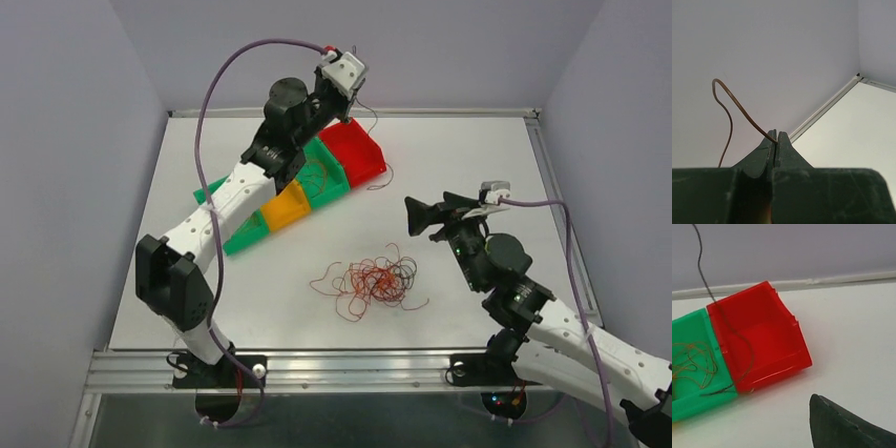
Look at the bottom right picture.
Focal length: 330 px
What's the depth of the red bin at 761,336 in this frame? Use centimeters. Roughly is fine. 60
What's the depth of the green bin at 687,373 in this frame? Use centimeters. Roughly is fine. 57
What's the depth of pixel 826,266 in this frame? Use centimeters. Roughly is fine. 69
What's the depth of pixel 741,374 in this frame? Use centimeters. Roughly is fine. 48
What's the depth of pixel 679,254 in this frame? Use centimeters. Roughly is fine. 74
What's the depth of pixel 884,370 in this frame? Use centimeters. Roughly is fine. 49
